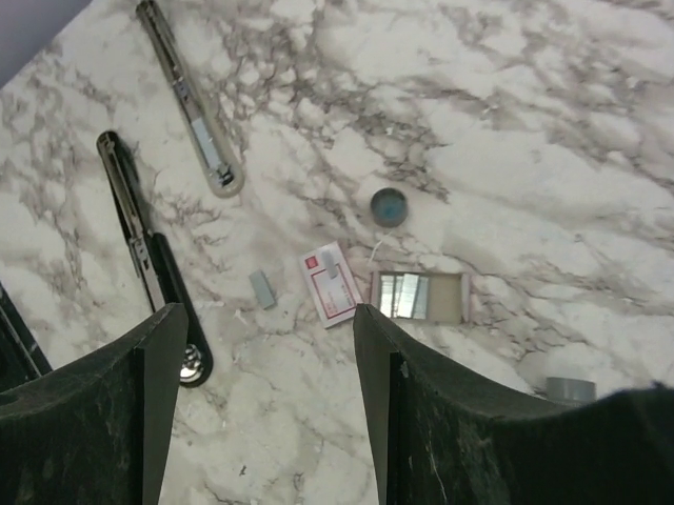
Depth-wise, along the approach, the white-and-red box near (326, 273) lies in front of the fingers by 6.3 inches.
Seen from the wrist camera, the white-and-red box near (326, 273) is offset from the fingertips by 1.5 inches to the right.
